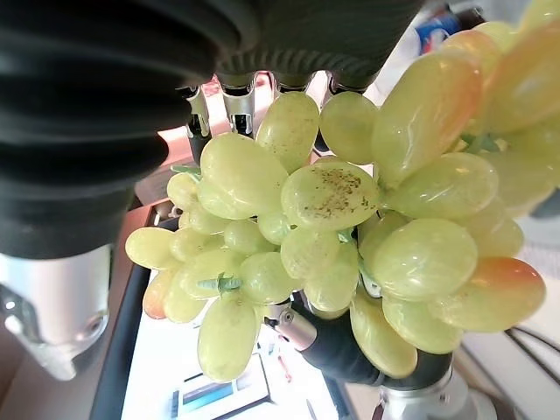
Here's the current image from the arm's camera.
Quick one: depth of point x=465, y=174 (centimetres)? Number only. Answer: 7.6
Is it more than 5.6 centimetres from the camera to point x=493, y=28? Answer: yes
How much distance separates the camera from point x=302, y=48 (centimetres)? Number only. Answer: 7.3
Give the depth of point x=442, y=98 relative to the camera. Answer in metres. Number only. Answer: 0.061
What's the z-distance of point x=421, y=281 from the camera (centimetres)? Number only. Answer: 8.3
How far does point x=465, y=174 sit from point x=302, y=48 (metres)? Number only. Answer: 0.055
